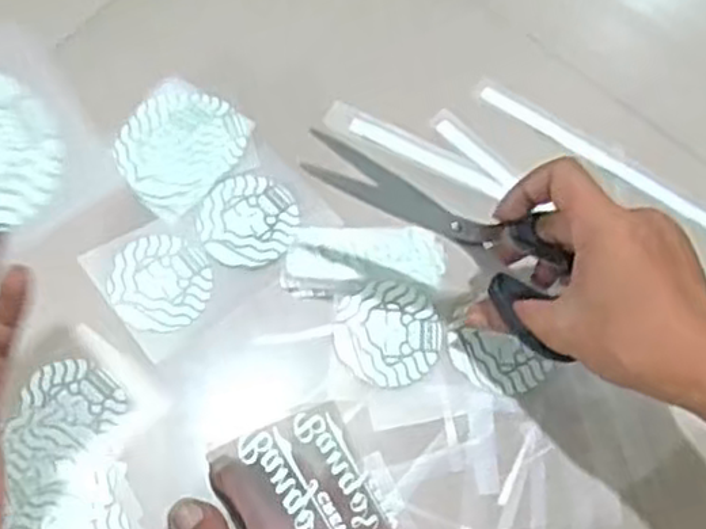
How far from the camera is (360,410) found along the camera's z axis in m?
0.563

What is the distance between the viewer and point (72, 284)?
0.568m

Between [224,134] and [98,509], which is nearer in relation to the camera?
[98,509]

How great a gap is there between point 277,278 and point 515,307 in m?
0.151

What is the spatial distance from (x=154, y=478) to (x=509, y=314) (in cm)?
23.2

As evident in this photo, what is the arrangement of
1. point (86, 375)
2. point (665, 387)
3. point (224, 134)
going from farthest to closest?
point (224, 134) > point (86, 375) > point (665, 387)

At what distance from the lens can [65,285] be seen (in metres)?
0.567

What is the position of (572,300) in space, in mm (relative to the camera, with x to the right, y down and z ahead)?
(117, 20, 512)

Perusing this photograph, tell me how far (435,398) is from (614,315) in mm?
128

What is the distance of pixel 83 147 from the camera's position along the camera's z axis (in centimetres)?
60.1

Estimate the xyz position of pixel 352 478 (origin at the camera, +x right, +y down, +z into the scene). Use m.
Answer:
(0.000, 0.126, 0.530)

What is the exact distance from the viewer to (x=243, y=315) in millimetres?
581

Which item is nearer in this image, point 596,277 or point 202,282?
point 596,277

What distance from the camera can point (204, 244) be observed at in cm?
59.4

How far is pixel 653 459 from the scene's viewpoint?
0.578m

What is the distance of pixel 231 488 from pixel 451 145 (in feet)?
0.940

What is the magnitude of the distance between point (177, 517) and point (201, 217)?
0.202 metres

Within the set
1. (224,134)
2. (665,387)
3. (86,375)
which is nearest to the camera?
(665,387)

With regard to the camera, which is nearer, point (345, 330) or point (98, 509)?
point (98, 509)

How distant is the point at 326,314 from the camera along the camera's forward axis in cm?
58.3

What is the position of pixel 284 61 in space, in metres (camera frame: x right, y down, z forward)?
(-0.049, -0.143, 0.649)

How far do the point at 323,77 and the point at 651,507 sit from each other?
35.4 centimetres

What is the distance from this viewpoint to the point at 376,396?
57.0 centimetres
